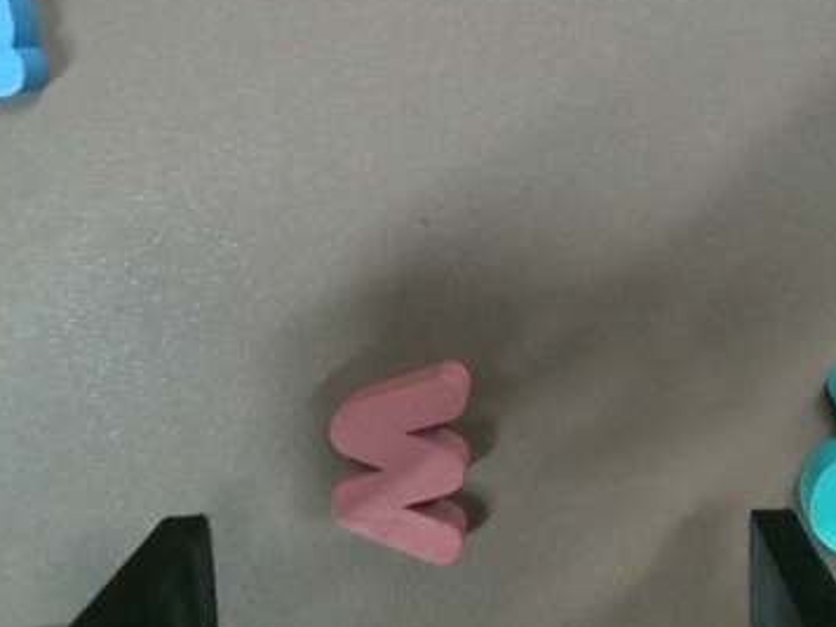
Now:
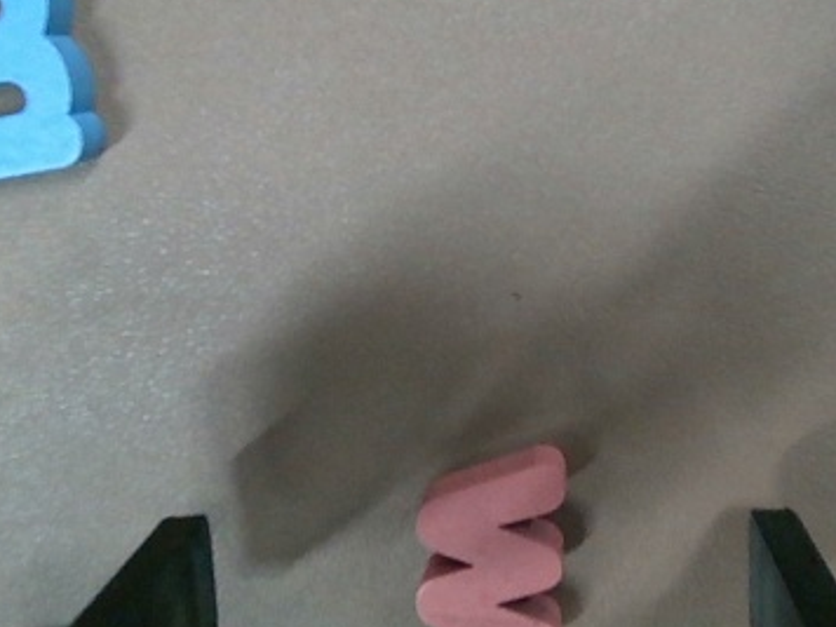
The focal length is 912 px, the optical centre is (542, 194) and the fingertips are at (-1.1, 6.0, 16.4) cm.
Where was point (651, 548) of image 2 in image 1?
[552, 460]
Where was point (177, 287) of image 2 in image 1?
[114, 211]
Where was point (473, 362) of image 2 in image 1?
[384, 282]
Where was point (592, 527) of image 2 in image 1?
[495, 438]
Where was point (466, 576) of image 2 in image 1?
[375, 479]
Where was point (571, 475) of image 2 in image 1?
[474, 388]
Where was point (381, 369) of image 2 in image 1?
[301, 289]
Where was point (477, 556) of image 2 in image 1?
[385, 461]
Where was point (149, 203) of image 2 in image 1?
[88, 133]
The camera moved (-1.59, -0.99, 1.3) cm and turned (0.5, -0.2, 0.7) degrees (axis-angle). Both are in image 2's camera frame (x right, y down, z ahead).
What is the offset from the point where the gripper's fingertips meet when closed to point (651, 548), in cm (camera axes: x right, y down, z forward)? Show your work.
Match in image 1: (552, 460)
Lens distortion: small
Without the rotation = (552, 460) rotated by (-0.5, 0.2, -0.7) degrees = (559, 469)
Shift in x = 559 - 651 = -92 px
Pixels from centre = 559 - 542 = 17 px
Depth = (focal length * move right - pixels from centre * move ahead) / shift = (912 * (-1.59) - 17 * 1.3) / (-92) = (-1450.08 - 22.1) / (-92) = -1472.18 / (-92) = 16.0 cm
Right of the camera = (x - centre x) * depth / focal length = (651 - 542) * 16.0 / 912 = 1.9 cm
Down from the camera = (y - centre y) * depth / focal length = (548 - 194) * 16.0 / 912 = 6.2 cm
From the fingertips = (right, down, depth) - fingertips = (1.9, 6.2, 16.0) - (-1.1, 6.0, 16.4) = (3.0, 0.2, -0.4) cm
Between the fingers? maybe
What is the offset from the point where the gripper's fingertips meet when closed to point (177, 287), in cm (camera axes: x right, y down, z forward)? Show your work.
Match in image 1: (114, 211)
Lens distortion: small
Without the rotation = (114, 211) rotated by (-0.5, 0.2, -0.7) degrees = (118, 224)
Shift in y = 224 - 287 = -63 px
Pixels from centre = 224 - 194 = 30 px
Depth = (focal length * move down - pixels from centre * move ahead) / shift = (912 * (-0.99) - 30 * 1.3) / (-63) = (-902.88 - 39) / (-63) = -941.88 / (-63) = 15.0 cm
Right of the camera = (x - centre x) * depth / focal length = (177 - 542) * 15.0 / 912 = -6.0 cm
Down from the camera = (y - centre y) * depth / focal length = (287 - 194) * 15.0 / 912 = 1.5 cm
From the fingertips = (right, down, depth) - fingertips = (-6.0, 1.5, 15.0) - (-1.1, 6.0, 16.4) = (-4.9, -4.5, -1.4) cm
Between the fingers? no
